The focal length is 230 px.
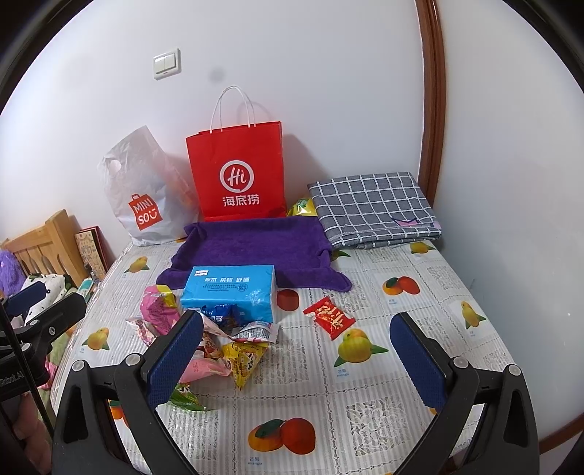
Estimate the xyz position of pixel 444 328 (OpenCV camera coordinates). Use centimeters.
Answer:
(25.9, 13.9, 31.4)

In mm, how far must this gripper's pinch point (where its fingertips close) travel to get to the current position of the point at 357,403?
215

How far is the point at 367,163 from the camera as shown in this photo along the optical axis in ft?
2.092

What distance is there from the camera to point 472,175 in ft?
1.483

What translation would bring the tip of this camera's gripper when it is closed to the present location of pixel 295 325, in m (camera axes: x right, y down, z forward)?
(-0.003, 0.089, 0.223)

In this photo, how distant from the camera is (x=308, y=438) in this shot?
202 mm

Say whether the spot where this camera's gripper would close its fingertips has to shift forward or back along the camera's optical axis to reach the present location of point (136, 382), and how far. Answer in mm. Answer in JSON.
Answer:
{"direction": "back", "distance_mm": 80}

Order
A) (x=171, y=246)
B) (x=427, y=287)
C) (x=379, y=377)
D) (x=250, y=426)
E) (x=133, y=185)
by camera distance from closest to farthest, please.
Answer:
(x=250, y=426) < (x=379, y=377) < (x=427, y=287) < (x=133, y=185) < (x=171, y=246)

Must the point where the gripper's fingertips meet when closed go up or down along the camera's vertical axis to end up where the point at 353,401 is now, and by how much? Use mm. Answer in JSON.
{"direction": "down", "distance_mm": 165}

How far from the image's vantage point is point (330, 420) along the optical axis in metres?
0.223

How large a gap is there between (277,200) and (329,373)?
0.415 m

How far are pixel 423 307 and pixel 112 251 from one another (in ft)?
3.621

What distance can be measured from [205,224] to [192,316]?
520 mm

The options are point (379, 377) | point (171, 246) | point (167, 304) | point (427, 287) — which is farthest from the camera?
point (171, 246)

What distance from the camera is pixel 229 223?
0.571 metres

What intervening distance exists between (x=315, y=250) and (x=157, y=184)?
1.366 ft

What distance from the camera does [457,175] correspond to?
51.1cm

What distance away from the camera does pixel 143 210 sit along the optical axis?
0.496 meters

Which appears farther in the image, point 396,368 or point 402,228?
point 402,228

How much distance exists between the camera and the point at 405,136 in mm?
590

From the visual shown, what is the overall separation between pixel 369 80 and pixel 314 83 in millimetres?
163

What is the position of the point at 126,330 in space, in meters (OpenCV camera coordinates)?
(-0.329, 0.158, 0.321)

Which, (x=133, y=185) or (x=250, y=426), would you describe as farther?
(x=133, y=185)

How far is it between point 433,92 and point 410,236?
470mm

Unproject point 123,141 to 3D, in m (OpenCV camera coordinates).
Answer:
(-0.393, -0.242, 0.352)

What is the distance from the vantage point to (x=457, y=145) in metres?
0.480

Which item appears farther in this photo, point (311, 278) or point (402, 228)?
point (402, 228)
